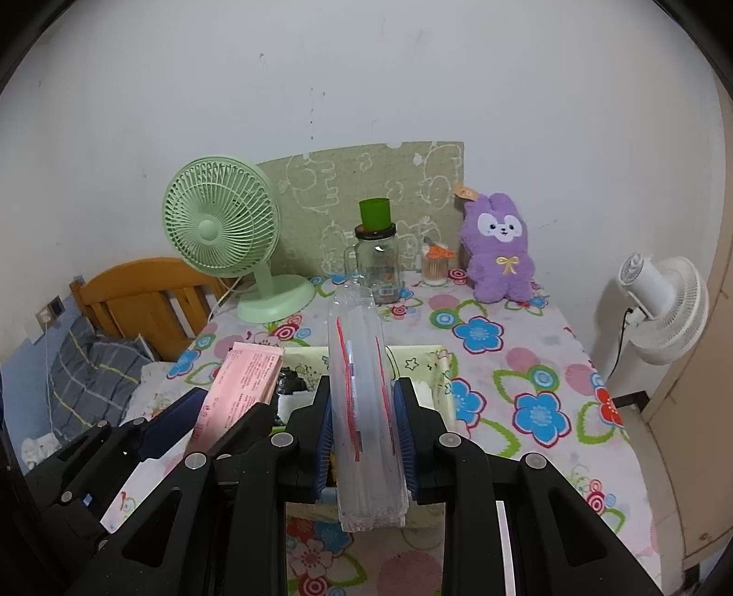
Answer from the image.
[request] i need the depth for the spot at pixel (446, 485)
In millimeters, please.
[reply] 61 mm
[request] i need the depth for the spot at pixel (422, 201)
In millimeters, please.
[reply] 563 mm
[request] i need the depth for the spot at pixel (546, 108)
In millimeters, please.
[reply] 410 mm
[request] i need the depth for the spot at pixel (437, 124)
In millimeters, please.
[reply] 474 mm
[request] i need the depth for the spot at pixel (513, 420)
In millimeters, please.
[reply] 279 mm
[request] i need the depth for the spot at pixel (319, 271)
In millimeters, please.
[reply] 667 mm
